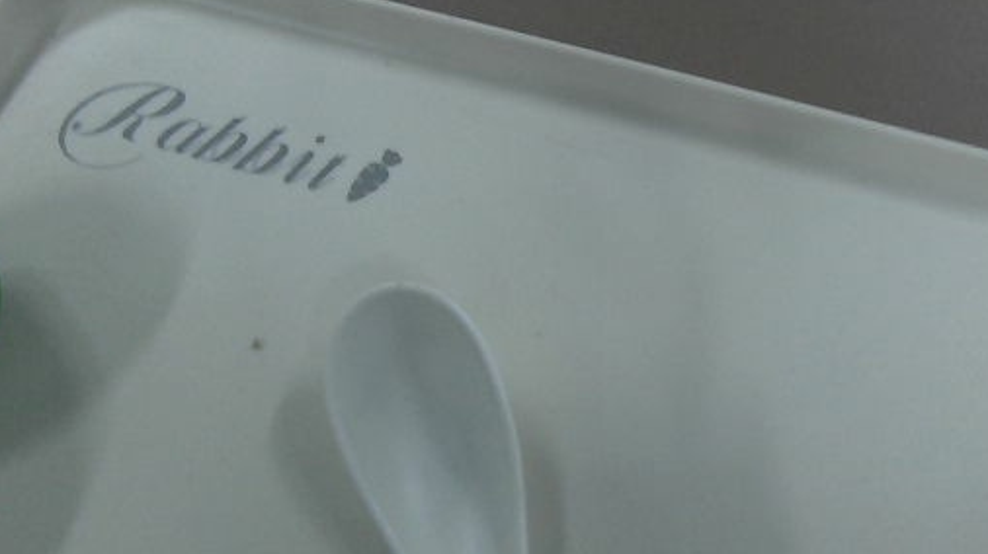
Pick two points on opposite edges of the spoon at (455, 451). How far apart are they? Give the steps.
Real size ≈ 3.5 cm
Edges: (355, 482), (514, 434)
Apparent size = √((514 - 355)² + (482 - 434)²) = 166 px
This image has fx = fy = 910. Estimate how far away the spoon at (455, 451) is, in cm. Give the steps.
Distance from the camera = focal length × real size / apparent size = 910 × 3.5 / 166 = 19.2 cm
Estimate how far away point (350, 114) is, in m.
0.238
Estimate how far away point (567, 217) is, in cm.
22.7
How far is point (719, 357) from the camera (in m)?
0.212
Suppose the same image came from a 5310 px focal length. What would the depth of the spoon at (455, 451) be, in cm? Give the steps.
Distance from the camera = focal length × real size / apparent size = 5310 × 3.5 / 166 = 112.0 cm
